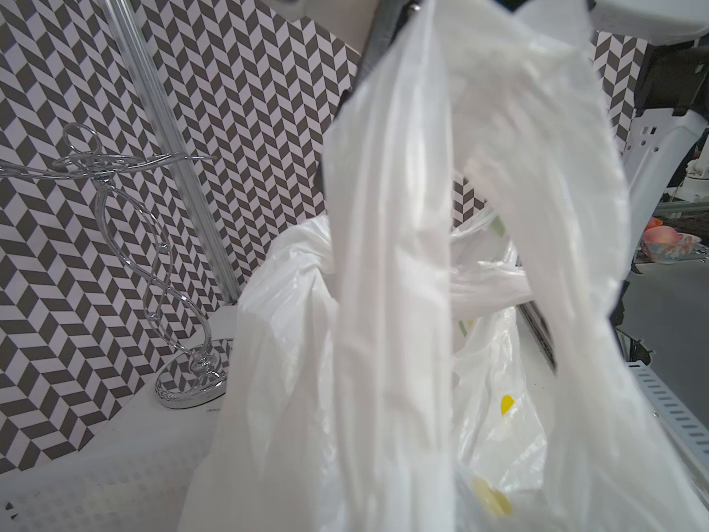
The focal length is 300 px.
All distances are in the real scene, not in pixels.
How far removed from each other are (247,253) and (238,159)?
208mm

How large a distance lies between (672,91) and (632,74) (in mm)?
335

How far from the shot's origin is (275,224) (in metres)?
0.74

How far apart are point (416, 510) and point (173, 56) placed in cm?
77.3

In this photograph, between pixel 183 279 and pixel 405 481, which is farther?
pixel 183 279

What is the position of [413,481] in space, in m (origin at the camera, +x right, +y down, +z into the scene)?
(0.013, 0.044, 0.061)

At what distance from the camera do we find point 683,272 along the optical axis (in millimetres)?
516

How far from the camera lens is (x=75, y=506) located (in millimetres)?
346

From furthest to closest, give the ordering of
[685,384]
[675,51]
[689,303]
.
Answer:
[689,303] > [685,384] > [675,51]

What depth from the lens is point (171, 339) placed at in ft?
2.02

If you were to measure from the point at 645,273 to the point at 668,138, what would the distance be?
41.8 centimetres

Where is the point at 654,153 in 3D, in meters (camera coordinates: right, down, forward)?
(0.313, -0.112, 0.274)

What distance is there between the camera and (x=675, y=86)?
251 millimetres

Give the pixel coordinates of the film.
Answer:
(390, 277)

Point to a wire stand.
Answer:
(136,253)

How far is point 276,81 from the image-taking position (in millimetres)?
607

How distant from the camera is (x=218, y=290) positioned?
0.80m

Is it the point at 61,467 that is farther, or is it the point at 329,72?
the point at 329,72

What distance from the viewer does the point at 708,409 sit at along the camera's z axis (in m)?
0.29
